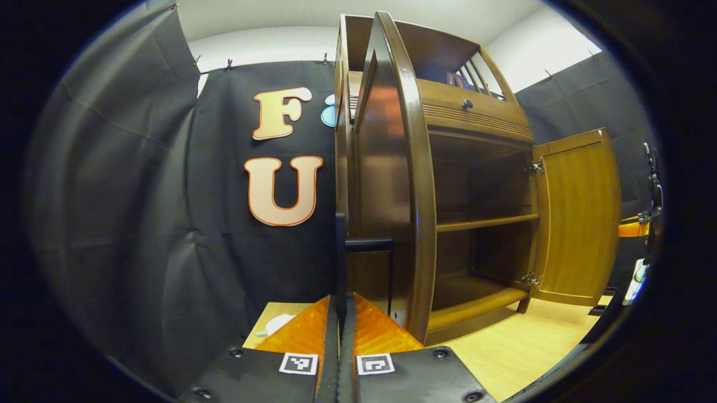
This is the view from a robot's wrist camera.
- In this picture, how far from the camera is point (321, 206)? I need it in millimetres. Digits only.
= 829
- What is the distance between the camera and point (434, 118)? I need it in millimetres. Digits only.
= 409
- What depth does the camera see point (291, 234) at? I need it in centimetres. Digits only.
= 82
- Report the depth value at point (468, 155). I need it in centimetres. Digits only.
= 62
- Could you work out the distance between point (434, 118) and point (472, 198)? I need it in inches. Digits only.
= 22
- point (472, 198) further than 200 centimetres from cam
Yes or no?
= no
